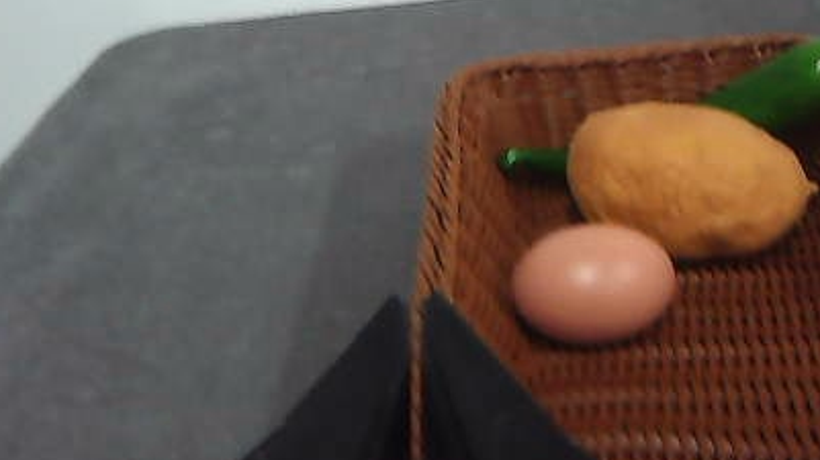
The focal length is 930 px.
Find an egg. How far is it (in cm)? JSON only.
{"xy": [594, 283], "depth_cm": 32.5}
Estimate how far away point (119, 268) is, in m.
0.447
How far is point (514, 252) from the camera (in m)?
0.389
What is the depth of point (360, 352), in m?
0.105
